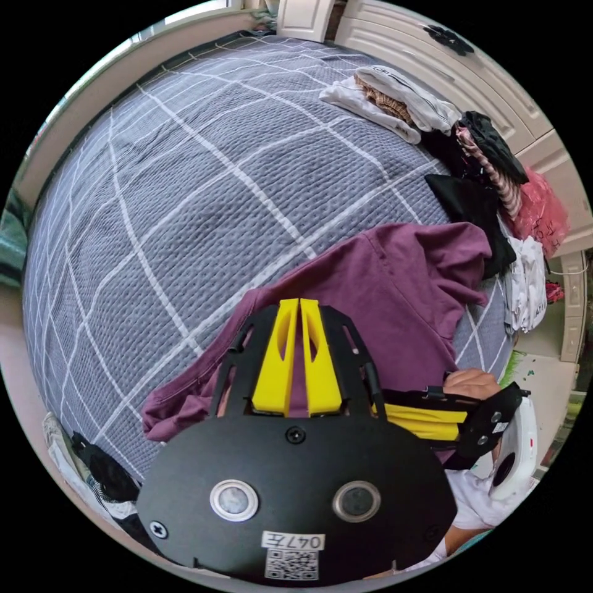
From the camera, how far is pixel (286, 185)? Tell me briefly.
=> The estimated depth of pixel (286, 185) from the camera is 20.5 centimetres.
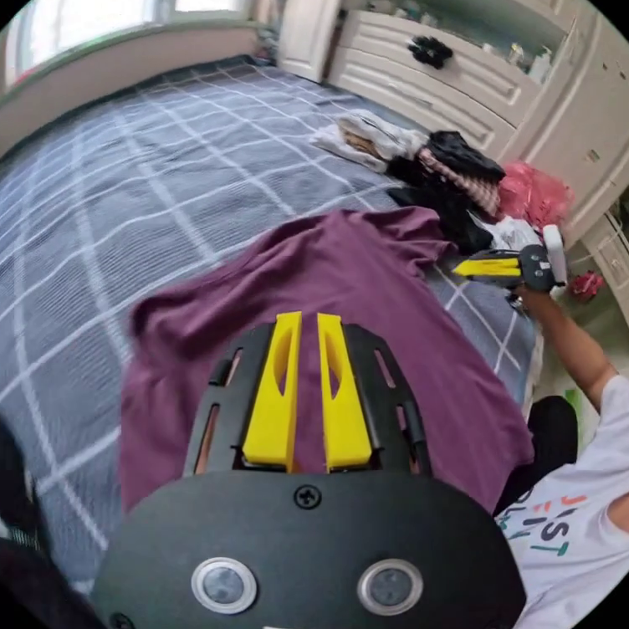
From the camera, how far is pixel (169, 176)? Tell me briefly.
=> The estimated depth of pixel (169, 176) from the camera is 42.3 centimetres.
